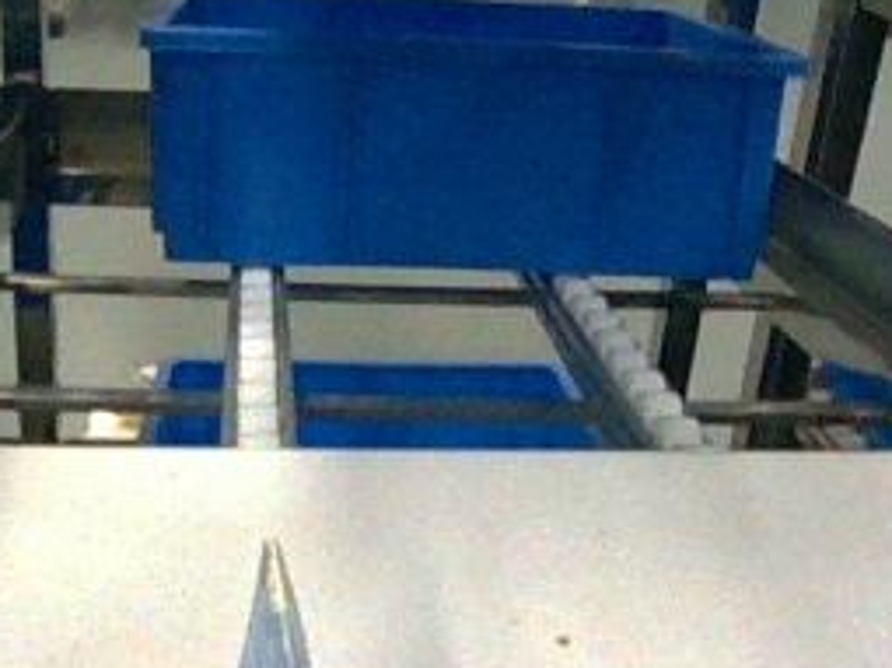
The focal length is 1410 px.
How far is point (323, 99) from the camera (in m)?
0.987
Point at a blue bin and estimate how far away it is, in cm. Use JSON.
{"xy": [334, 127], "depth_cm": 99.4}
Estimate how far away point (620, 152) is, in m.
1.018
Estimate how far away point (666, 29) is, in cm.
129.6
